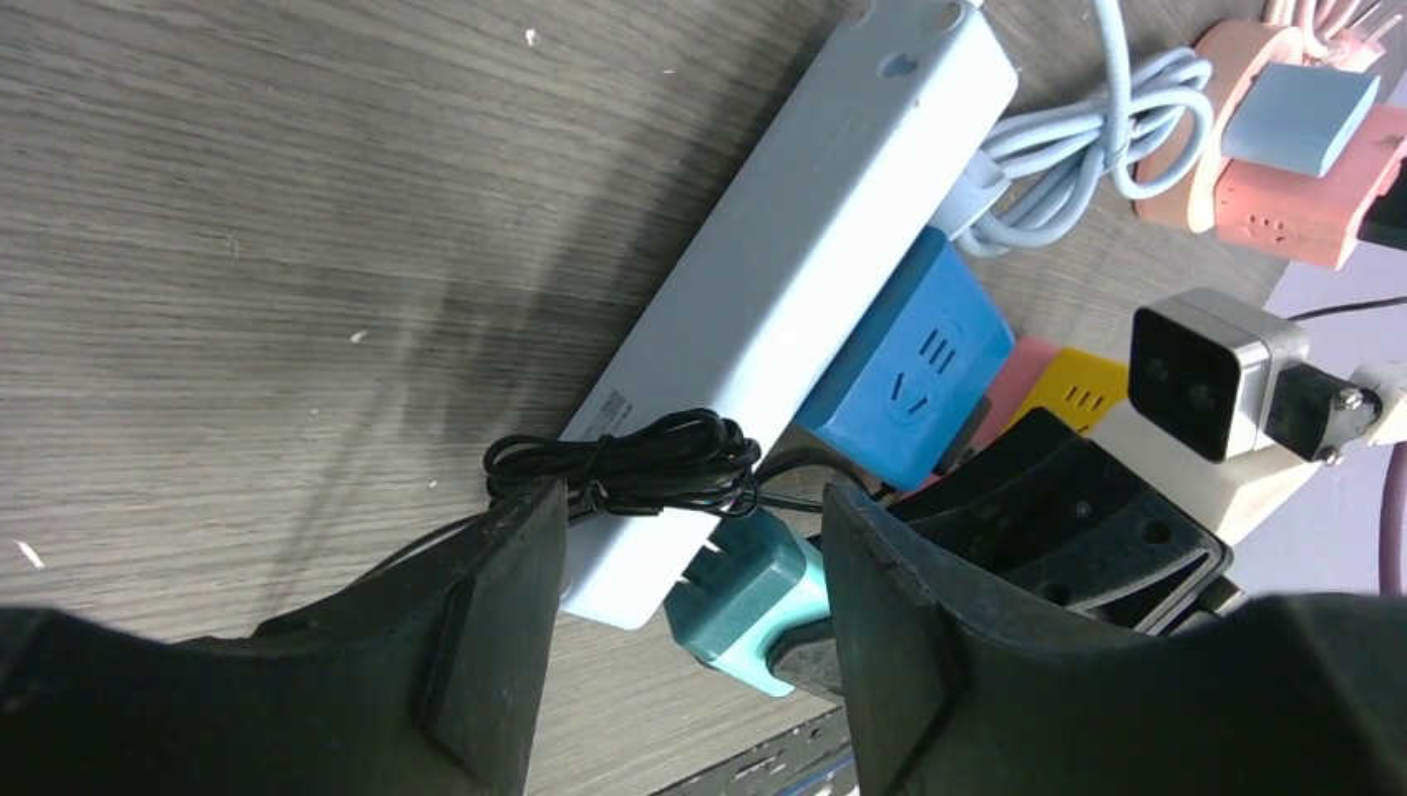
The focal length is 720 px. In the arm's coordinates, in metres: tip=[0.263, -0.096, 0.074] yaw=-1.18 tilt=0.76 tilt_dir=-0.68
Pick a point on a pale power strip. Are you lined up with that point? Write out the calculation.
Pale power strip: pixel (906, 90)
Going straight down, the gripper lands at: (641, 450)
Offset right in the picture ≈ 0.074 m
Offset up in the picture ≈ 0.070 m
Picture right, in the arm's axes = (cos(yaw), sin(yaw)) = (cos(-1.18), sin(-1.18)) = (0.381, -0.925)
Picture up, in the arm's axes = (-sin(yaw), cos(yaw)) = (0.925, 0.381)
Move = offset right · picture right + offset up · picture up = 0.074 · (0.381, -0.925) + 0.070 · (0.925, 0.381) = (0.093, -0.042) m
Goal = tip + move = (0.263, -0.096) + (0.093, -0.042) = (0.356, -0.138) m
Distance to move = √(0.093² + (-0.042)²) = 0.102 m
Lined up (within 0.02 m)? 0.102 ≥ 0.02, so no
